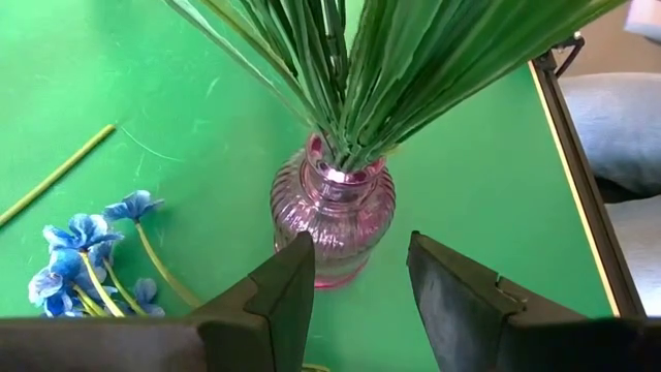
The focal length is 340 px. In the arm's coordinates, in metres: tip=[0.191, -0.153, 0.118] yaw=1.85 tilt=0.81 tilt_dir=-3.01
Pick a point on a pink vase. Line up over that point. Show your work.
Pink vase: at (333, 211)
Spot straight below the gripper: (320, 298)
Offset right in the image ~ -0.007 m, ignoring height (the point only appears right of the landing spot because of the viewpoint)
Offset up in the image ~ 0.021 m
Image right, in the arm's axes = (cos(yaw), sin(yaw)) = (cos(1.85), sin(1.85)) = (-0.276, 0.961)
Image up, in the arm's axes = (-sin(yaw), cos(yaw)) = (-0.961, -0.276)
Move = offset right * image right + offset up * image up = -0.007 * (-0.276, 0.961) + 0.021 * (-0.961, -0.276) = (-0.018, -0.013) m
New position = tip + move = (0.191, -0.153) + (-0.018, -0.013) = (0.173, -0.166) m
Length of the move = sqrt((-0.018)**2 + (-0.013)**2) = 0.022 m
Already lined up (within 0.02 m)? 0.022 >= 0.02, so no
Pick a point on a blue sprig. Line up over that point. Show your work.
Blue sprig: at (84, 253)
Spot straight below the gripper: (320, 298)
Offset right in the image ~ -0.128 m
Offset up in the image ~ 0.014 m
Image right, in the arm's axes = (cos(yaw), sin(yaw)) = (cos(1.85), sin(1.85)) = (-0.276, 0.961)
Image up, in the arm's axes = (-sin(yaw), cos(yaw)) = (-0.961, -0.276)
Move = offset right * image right + offset up * image up = -0.128 * (-0.276, 0.961) + 0.014 * (-0.961, -0.276) = (0.022, -0.127) m
New position = tip + move = (0.191, -0.153) + (0.022, -0.127) = (0.213, -0.280) m
Length of the move = sqrt(0.022**2 + (-0.127)**2) = 0.129 m
Already lined up (within 0.02 m)? 0.129 >= 0.02, so no
